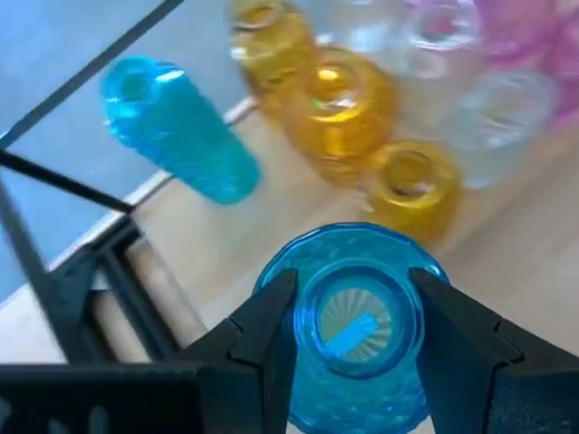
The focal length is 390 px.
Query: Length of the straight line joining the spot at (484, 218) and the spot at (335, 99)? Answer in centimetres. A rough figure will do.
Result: ~14 cm.
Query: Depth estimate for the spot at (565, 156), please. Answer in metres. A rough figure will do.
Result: ~0.30 m.
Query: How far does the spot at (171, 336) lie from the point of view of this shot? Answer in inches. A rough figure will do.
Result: ~14 in.
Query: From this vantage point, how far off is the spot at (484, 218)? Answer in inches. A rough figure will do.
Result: ~11 in.
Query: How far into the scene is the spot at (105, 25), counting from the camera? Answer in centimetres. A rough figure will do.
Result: ~178 cm.
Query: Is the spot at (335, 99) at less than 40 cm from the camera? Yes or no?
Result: Yes.
